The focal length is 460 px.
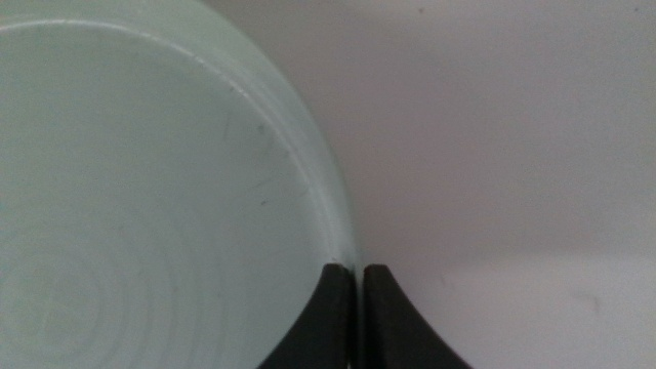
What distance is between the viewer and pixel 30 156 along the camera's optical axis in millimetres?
138

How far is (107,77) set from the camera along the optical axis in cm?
13.9

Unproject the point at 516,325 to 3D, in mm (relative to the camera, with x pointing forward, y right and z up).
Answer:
(139, 56, -42)

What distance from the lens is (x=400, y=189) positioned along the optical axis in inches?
5.50

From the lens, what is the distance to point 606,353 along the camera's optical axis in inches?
5.40

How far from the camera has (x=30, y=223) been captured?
0.137 metres

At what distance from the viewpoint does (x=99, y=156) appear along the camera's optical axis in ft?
0.449

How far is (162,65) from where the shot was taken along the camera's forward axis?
139 millimetres

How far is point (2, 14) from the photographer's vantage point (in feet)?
0.476

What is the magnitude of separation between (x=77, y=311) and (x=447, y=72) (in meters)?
0.131

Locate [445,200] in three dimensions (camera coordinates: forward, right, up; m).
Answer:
(0.140, 0.035, -0.005)

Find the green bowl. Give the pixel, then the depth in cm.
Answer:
(124, 185), 13.6 cm

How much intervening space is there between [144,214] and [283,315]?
50mm

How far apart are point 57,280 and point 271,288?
0.063 m
